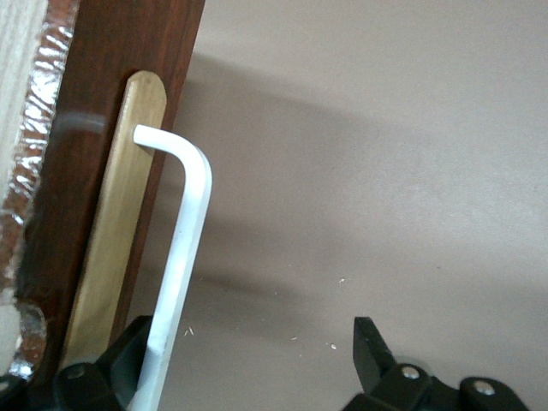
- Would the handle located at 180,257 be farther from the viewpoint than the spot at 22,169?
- yep
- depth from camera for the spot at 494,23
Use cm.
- The spot at 494,23 sits about 25.4 cm away.
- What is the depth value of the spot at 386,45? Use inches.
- It's roughly 10.3 in from the lens.
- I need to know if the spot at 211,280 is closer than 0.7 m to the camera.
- yep
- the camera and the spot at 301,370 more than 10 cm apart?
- yep
